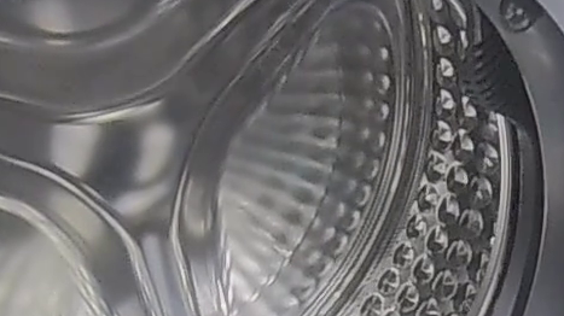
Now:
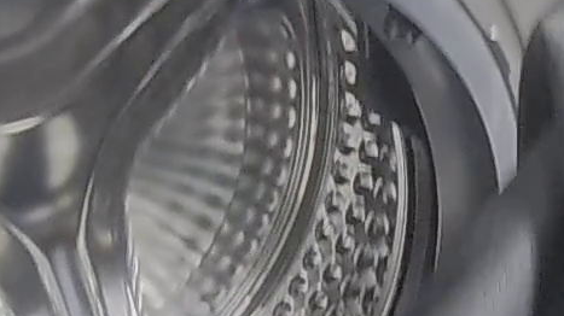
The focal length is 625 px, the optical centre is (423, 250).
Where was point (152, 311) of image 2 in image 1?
[242, 304]
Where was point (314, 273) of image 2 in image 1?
[405, 269]
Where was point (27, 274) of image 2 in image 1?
[118, 262]
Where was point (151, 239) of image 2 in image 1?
[242, 232]
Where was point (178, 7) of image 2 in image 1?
[272, 3]
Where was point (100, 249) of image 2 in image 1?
[193, 239]
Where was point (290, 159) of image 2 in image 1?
[382, 155]
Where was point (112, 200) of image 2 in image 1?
[206, 191]
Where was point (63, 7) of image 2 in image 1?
out of view
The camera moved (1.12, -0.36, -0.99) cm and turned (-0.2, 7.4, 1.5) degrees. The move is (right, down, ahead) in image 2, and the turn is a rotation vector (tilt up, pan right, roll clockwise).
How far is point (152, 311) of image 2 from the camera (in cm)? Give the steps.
Same point in image 1: (242, 304)
Lens distortion: too large to triangulate
Estimated depth ≈ 50.7 cm
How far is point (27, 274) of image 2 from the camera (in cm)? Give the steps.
Same point in image 1: (118, 262)
Lens distortion: too large to triangulate
Estimated depth ≈ 40.7 cm
